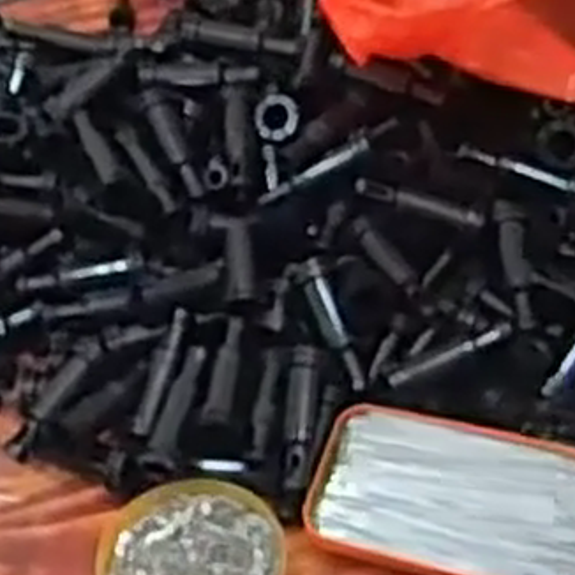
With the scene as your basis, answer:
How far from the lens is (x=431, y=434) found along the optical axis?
66.2 centimetres

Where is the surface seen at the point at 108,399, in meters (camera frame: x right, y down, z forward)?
(-0.088, 0.055, 0.679)

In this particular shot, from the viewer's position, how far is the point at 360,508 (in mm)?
636

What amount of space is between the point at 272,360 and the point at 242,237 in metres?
0.074

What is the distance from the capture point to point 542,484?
0.638m

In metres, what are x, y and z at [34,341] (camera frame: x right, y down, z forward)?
(-0.129, 0.027, 0.705)

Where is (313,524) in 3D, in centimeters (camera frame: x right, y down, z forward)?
(1.1, 10.7, 63.1)

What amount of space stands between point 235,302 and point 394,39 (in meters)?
0.151

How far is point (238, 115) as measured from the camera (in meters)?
0.749

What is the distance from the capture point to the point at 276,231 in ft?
2.316

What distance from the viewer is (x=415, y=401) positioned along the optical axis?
672 mm

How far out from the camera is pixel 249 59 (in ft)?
2.540

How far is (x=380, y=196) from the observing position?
703 millimetres

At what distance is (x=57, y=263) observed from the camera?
2.358 feet
